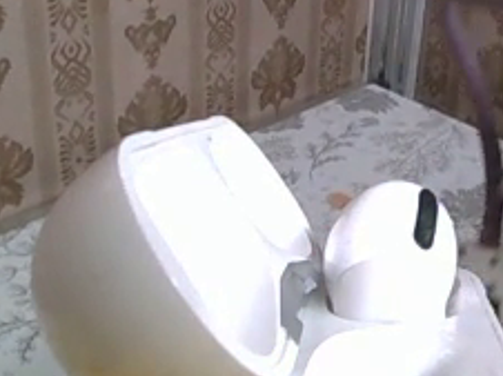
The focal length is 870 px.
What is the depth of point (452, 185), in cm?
69.7
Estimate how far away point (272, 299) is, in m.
0.074
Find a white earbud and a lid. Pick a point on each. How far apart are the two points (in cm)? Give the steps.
White earbud: pixel (392, 250), depth ~ 9.2 cm
Lid: pixel (163, 250), depth ~ 5.6 cm
Offset in the image plane ~ 1.7 cm
Depth offset = 9.2 - 5.6 = 3.6 cm
Distance = sqrt(offset in the image plane**2 + depth offset**2) = sqrt(1.7**2 + 3.6**2) = 4.0 cm
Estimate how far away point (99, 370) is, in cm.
6.1
